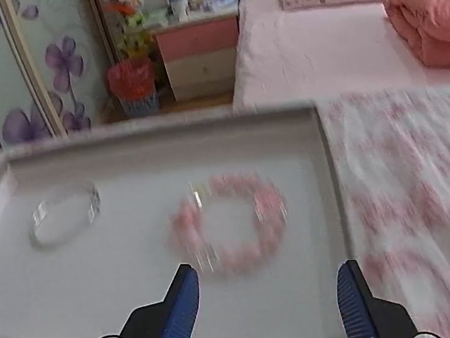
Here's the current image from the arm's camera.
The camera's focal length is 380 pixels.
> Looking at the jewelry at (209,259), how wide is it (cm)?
7.9 cm
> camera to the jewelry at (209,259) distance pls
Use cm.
23.8 cm
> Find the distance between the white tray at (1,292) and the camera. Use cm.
23.6 cm
